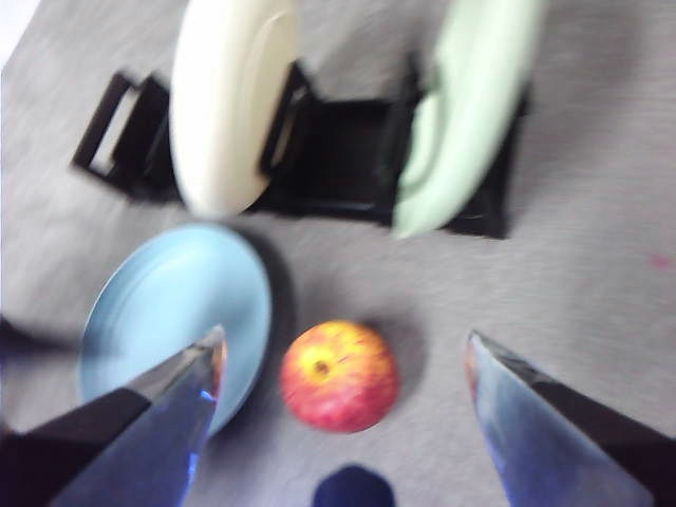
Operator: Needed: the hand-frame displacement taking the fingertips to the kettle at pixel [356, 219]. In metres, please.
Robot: I can't find the kettle in this picture.
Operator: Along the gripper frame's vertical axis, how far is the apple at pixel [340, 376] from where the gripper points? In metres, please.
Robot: Shift 0.099 meters down to line up.
